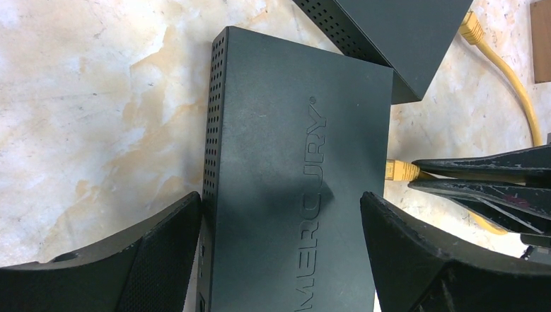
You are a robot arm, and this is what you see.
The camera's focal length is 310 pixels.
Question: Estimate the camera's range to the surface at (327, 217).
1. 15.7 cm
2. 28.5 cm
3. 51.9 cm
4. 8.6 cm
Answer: 1. 15.7 cm

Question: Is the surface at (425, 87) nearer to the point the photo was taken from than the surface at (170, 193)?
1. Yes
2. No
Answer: 2. No

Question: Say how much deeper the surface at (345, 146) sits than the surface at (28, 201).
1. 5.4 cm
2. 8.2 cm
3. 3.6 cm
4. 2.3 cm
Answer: 3. 3.6 cm

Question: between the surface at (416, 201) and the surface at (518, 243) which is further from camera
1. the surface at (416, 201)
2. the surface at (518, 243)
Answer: 2. the surface at (518, 243)

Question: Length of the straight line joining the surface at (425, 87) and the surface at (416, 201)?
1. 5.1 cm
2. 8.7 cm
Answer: 2. 8.7 cm

